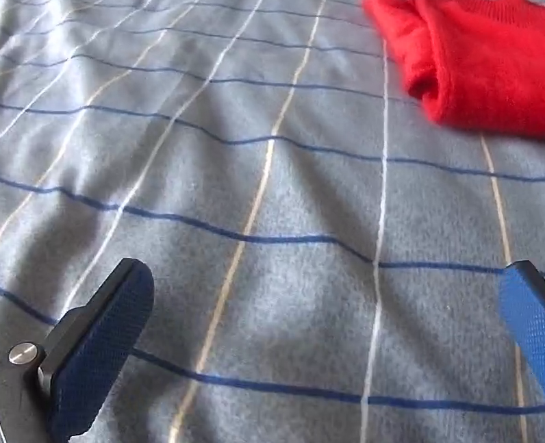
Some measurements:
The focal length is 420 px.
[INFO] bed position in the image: column 193, row 113
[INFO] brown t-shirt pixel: No brown t-shirt visible
